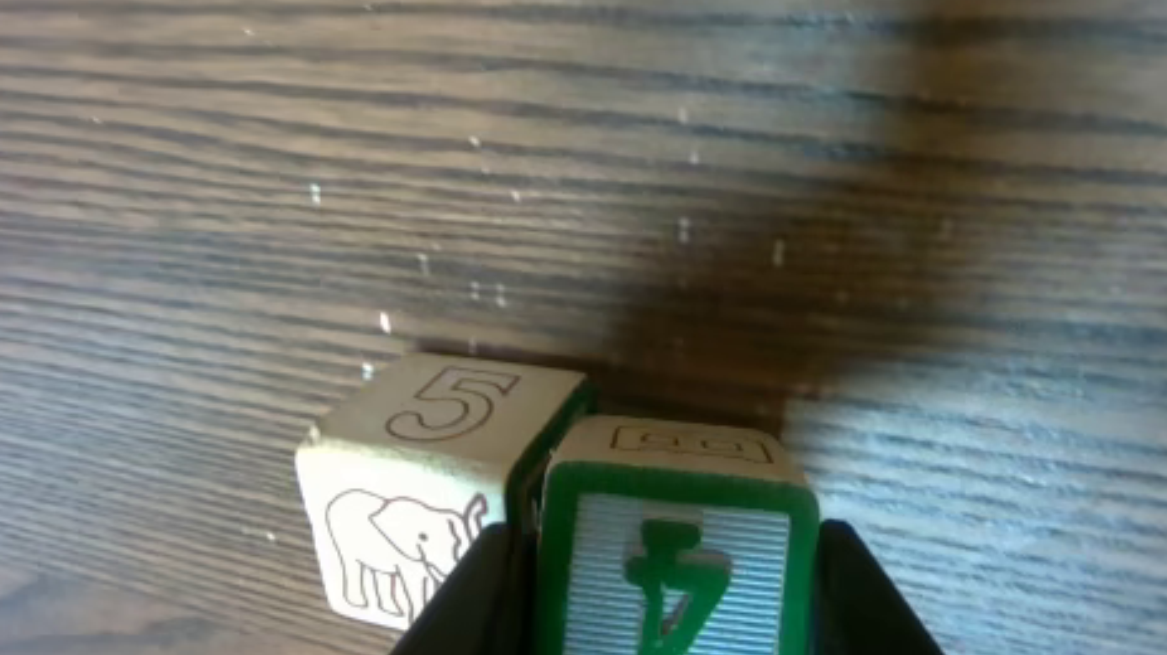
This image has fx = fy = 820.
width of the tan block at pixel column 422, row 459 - 3.8 cm
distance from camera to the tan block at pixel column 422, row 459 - 9.5 cm
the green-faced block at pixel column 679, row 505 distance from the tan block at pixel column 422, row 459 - 3.2 cm
